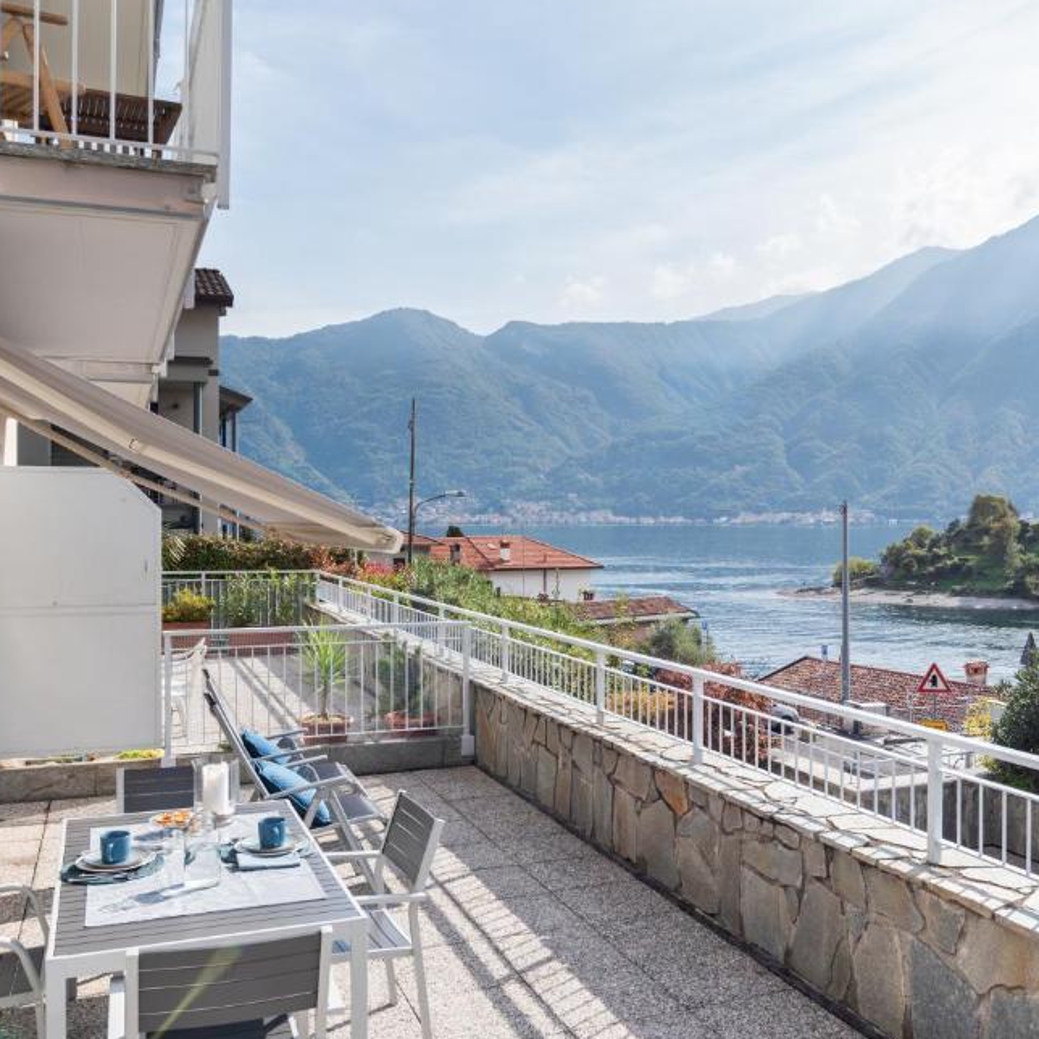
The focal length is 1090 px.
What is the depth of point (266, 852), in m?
4.184
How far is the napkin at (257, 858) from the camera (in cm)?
408.2
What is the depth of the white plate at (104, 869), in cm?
397.7
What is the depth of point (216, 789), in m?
4.590
